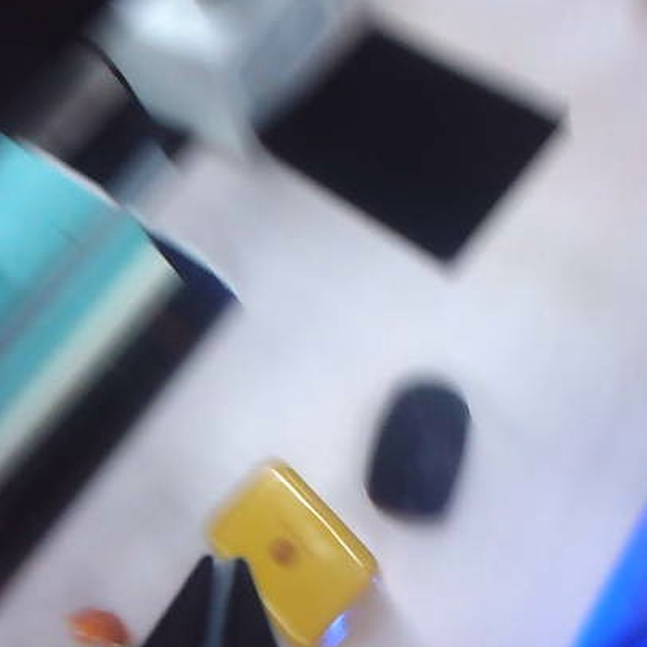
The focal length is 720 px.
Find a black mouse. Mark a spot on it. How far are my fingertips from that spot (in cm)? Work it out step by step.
Where the fingertips would meet: pixel (222, 570), depth ≈ 9.5 cm
Black mouse: pixel (417, 449), depth ≈ 50.1 cm
Ahead = object depth − fingertip depth = 50.1 − 9.5 = 40.6 cm
Right of the fingertips ≈ 9.4 cm
Down from the fingertips ≈ 7.9 cm
Distance = √(ahead² + right² + down²) = √(40.6² + 9.4² + 7.9²) = 42.4 cm
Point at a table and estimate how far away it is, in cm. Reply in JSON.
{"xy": [570, 308], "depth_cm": 54.5}
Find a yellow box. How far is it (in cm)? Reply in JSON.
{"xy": [293, 553], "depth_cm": 37.2}
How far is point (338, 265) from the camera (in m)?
0.587
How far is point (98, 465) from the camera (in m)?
0.535
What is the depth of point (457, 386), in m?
0.532
